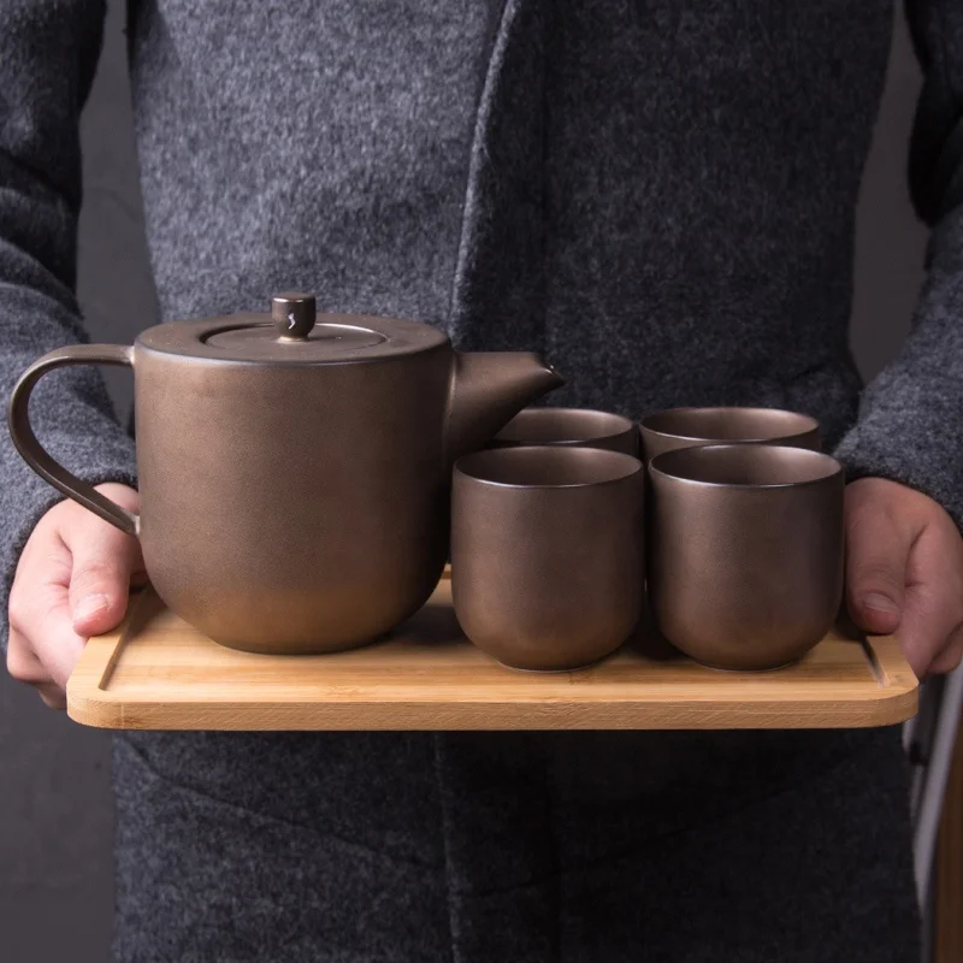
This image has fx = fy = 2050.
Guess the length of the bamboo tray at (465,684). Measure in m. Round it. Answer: about 0.33 m
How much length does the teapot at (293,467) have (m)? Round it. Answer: about 0.20 m
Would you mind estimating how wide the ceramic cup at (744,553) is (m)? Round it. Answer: about 0.07 m
